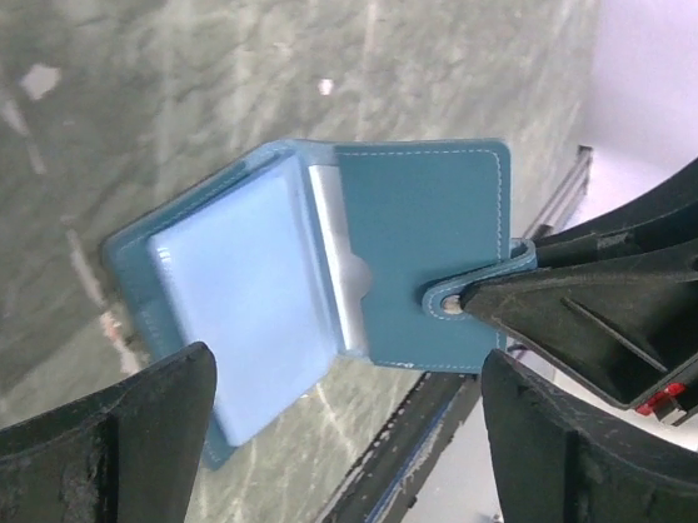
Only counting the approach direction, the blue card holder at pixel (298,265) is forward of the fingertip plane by 5 cm.
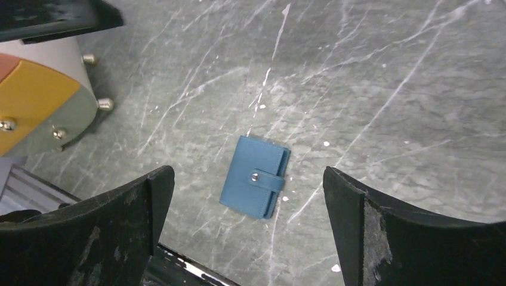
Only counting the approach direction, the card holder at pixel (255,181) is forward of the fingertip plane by 11 cm.
